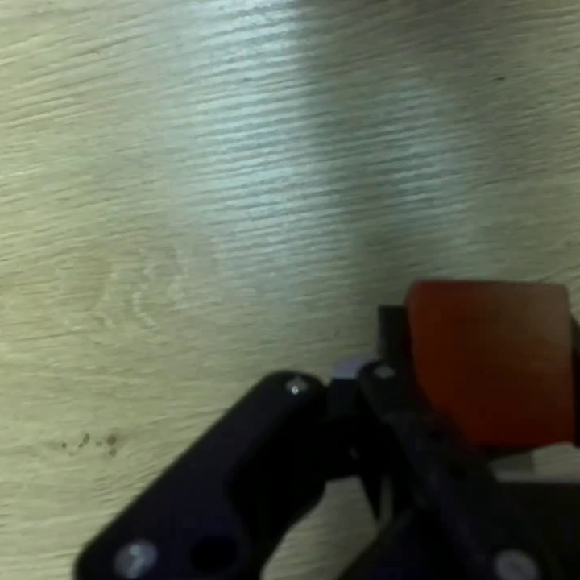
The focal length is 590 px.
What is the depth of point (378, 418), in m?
0.110
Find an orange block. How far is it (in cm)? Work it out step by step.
Pixel: (495, 362)
Endpoints: (487, 281), (496, 452)
Size in the image = sqrt((496 - 487)^2 + (452 - 281)^2) = 171 px
Actual size: about 4.2 cm
Distance = focal length * actual size / size in the image = 590 * 4.2 / 171 = 14.5 cm
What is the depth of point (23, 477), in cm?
23.6
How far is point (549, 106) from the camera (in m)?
0.256
